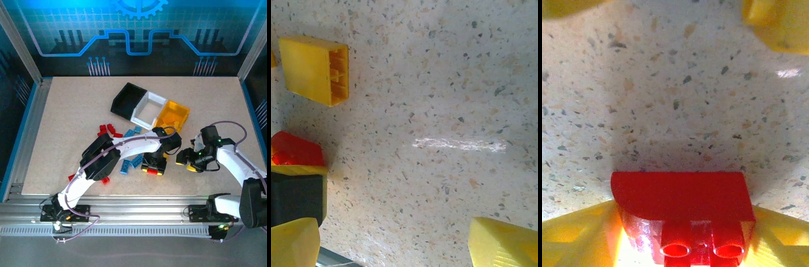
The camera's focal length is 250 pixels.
Work out how far the yellow lego located at column 316, row 69 is from the camera's viewpoint. Use centimeters. Reply in plain English.
The yellow lego located at column 316, row 69 has a depth from the camera of 12.8 centimeters.
Work out how far point column 509, row 118 is from the camera's viewpoint. Use centimeters. Reply in plain English.
Point column 509, row 118 has a depth from the camera of 10.5 centimeters.
Work out how far the red lego located at column 297, row 149 is from the camera's viewpoint. Use centimeters. Reply in plain English.
The red lego located at column 297, row 149 has a depth from the camera of 17.7 centimeters.
Work out how far point column 390, row 98 is from the camera's viewpoint. Use centimeters. Reply in plain English.
Point column 390, row 98 has a depth from the camera of 13.1 centimeters.
Work out how far point column 424, row 50 is from the camera's viewpoint. Use centimeters. Reply in plain English.
Point column 424, row 50 has a depth from the camera of 11.2 centimeters.
Work out how far point column 400, row 260 is from the camera's viewpoint. Use centimeters. Reply in plain English.
Point column 400, row 260 has a depth from the camera of 18.8 centimeters.
Work out how far point column 439, row 228 is from the camera's viewpoint. Use centimeters. Reply in plain English.
The range from the camera to point column 439, row 228 is 15.2 centimeters.
